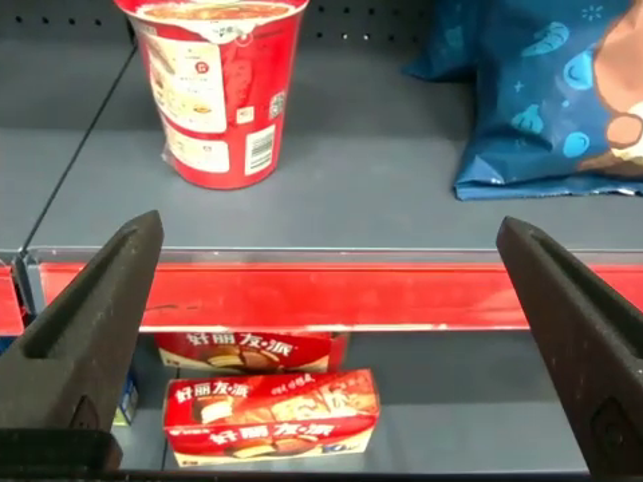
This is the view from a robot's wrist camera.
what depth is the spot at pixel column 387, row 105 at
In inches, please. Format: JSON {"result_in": 14}
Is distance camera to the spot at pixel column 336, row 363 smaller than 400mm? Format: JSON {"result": false}
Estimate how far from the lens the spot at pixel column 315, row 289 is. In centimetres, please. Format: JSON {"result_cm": 23}
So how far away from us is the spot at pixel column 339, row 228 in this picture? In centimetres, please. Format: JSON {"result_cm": 24}
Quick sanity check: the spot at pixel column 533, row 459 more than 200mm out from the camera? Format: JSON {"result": true}
